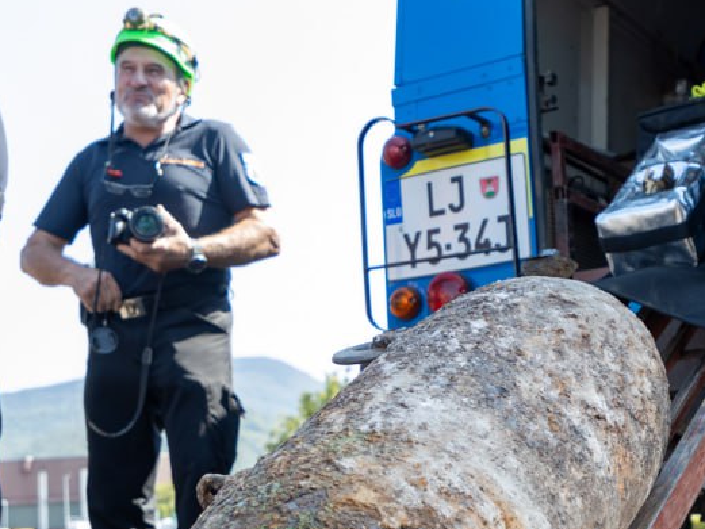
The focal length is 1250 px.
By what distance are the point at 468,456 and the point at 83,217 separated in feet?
10.8

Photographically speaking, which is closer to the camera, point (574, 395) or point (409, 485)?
point (409, 485)

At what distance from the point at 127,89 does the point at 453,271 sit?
1.45m

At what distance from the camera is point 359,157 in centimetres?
421

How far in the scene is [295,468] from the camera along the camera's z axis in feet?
5.62

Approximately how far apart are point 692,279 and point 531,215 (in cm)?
83

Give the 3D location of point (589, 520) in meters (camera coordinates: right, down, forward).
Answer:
(0.36, 0.39, 1.87)

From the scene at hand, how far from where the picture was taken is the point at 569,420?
193cm

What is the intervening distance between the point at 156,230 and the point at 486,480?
2482 mm

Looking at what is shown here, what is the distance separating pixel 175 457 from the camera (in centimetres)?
422

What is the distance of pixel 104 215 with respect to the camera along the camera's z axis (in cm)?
452

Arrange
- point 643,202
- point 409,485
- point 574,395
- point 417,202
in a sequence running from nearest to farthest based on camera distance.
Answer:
point 409,485 → point 574,395 → point 643,202 → point 417,202

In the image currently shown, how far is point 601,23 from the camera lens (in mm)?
5101

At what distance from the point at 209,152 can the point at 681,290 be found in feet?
6.78

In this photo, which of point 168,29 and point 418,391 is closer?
point 418,391

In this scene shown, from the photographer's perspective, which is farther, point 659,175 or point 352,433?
point 659,175

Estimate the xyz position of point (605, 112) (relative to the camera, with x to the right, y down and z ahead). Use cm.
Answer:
(101, -60, 496)

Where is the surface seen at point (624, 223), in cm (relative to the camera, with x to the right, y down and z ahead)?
(70, -10, 321)

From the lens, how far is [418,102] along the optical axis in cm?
414

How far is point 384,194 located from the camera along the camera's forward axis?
13.6 feet

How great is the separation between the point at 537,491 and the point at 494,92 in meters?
2.40

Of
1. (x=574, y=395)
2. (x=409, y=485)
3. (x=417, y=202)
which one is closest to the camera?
(x=409, y=485)

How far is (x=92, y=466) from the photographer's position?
4.37m
